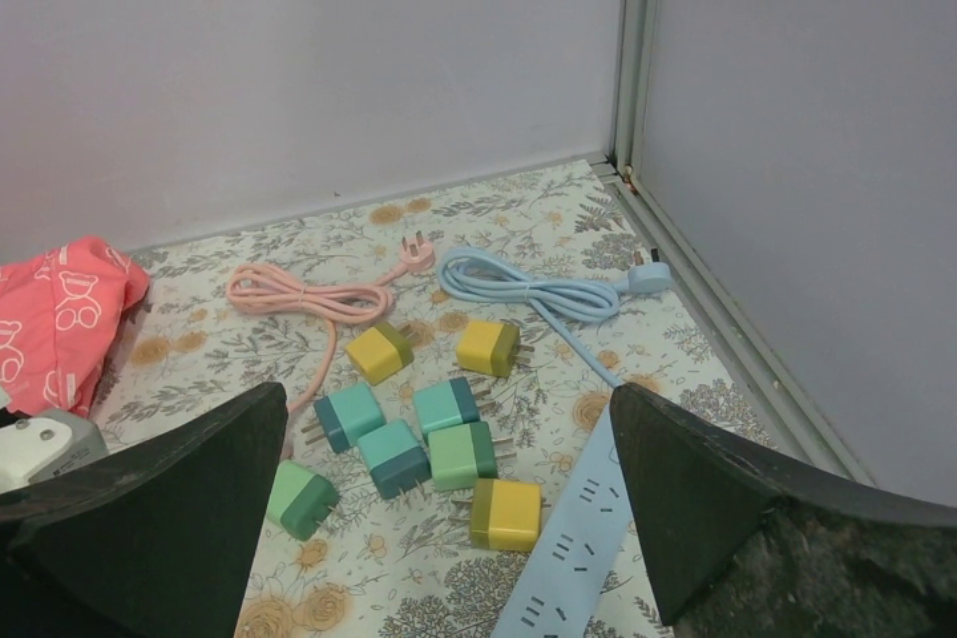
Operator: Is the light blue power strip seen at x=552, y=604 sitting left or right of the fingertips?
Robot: right
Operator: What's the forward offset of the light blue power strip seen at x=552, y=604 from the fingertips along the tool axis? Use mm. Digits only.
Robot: 6
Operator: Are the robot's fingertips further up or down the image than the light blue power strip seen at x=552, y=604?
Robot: up
